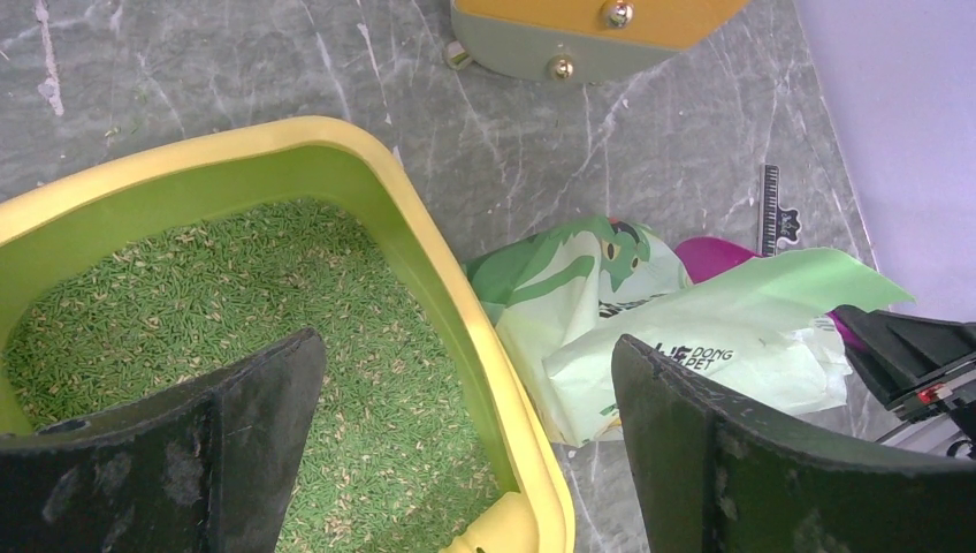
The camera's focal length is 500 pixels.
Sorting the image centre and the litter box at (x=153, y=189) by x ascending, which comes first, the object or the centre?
the object
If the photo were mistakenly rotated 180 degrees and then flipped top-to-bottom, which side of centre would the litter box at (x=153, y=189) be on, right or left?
right
